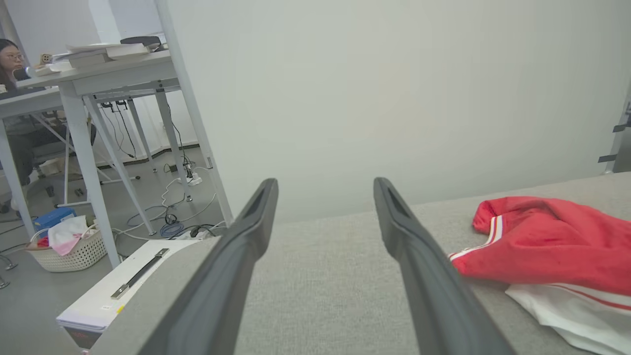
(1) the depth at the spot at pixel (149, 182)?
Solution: 204.3 centimeters.
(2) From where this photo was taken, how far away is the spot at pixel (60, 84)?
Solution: 73.4 centimeters.
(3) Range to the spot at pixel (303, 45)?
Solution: 55.9 centimeters.
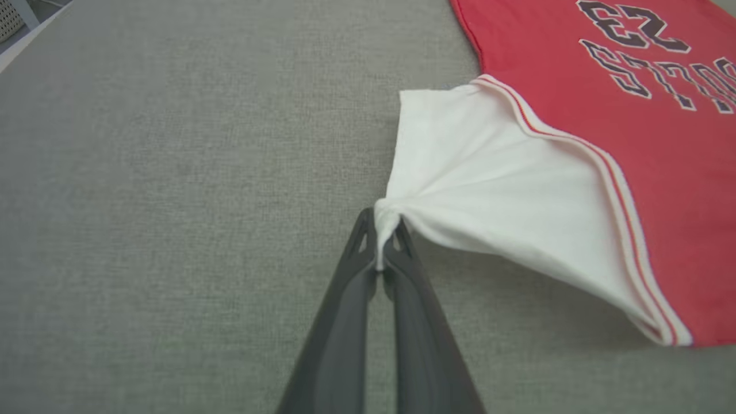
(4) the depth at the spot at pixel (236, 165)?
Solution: 15.3 centimeters.
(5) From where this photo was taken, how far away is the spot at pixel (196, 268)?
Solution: 13.1 centimeters.
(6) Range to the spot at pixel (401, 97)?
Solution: 16.9 centimeters.
